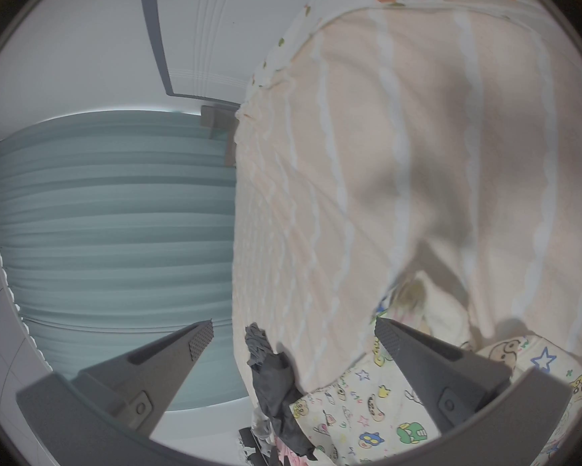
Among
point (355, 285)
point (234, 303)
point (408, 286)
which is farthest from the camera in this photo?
point (234, 303)

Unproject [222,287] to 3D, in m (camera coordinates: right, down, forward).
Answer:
(-0.595, 0.476, 1.404)

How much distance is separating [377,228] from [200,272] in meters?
1.410

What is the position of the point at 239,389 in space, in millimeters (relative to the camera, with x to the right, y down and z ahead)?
(-701, 2124, 1785)

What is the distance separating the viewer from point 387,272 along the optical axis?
188 mm

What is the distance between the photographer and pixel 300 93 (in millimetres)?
180

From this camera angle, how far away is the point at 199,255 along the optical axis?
124.3cm

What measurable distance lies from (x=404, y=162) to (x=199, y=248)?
1381mm

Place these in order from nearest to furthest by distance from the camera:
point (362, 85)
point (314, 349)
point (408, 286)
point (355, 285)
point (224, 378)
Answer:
point (362, 85) → point (408, 286) → point (355, 285) → point (314, 349) → point (224, 378)

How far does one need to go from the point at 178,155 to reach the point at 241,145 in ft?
3.050

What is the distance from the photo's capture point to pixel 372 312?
0.204 metres

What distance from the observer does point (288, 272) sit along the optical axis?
0.421 metres

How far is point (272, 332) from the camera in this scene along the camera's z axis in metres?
0.532

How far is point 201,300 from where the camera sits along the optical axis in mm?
1324

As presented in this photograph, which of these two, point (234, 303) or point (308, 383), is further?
point (234, 303)

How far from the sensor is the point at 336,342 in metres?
0.266

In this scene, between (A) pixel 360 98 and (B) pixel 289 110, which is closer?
(A) pixel 360 98

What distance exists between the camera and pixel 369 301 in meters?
0.211

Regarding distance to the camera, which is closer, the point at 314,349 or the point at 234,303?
the point at 314,349

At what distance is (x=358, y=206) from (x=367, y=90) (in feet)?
0.400

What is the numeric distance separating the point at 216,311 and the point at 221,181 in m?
1.139

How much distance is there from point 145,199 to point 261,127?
45.49 inches

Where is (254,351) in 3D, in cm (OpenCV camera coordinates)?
(-13.1, 43.2, 54.5)
